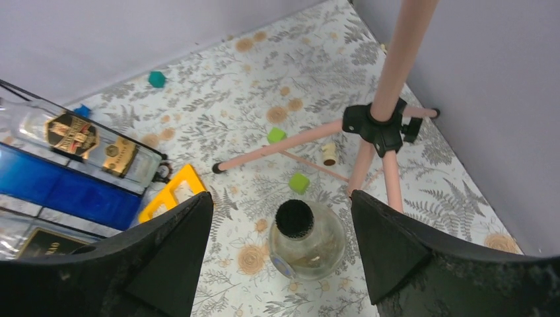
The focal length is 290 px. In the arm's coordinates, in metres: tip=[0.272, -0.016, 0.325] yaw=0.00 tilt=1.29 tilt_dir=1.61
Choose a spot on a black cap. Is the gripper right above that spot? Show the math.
Black cap: at (294, 214)
Where the gripper would land: (297, 223)
Gap right in the image ≈ -0.002 m
Gap up in the image ≈ 0.006 m
Image right, in the arm's axes = (cos(yaw), sin(yaw)) = (cos(0.00), sin(0.00)) = (1.000, 0.000)
Image up, in the arm's axes = (-sin(yaw), cos(yaw)) = (0.000, 1.000)
Move = gap right × image right + gap up × image up = -0.002 × (1.000, 0.000) + 0.006 × (0.000, 1.000) = (-0.002, 0.006) m
New position = tip + move = (0.272, -0.016) + (-0.002, 0.006) = (0.270, -0.010) m
Length of the move = √((-0.002)² + 0.006²) = 0.006 m
Lined up (within 0.02 m)? 0.006 < 0.02, so yes
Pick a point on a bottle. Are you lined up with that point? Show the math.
Bottle: at (45, 125)
Where the gripper would land: (297, 223)
Gap right in the image ≈ -0.375 m
Gap up in the image ≈ 0.173 m
Image right, in the arm's axes = (cos(yaw), sin(yaw)) = (cos(0.00), sin(0.00)) = (1.000, 0.000)
Image up, in the arm's axes = (-sin(yaw), cos(yaw)) = (0.000, 1.000)
Move = gap right × image right + gap up × image up = -0.375 × (1.000, 0.000) + 0.173 × (0.000, 1.000) = (-0.375, 0.173) m
New position = tip + move = (0.272, -0.016) + (-0.375, 0.173) = (-0.103, 0.157) m
Length of the move = √((-0.375)² + 0.173²) = 0.413 m
Lined up (within 0.02 m)? 0.413 ≥ 0.02, so no
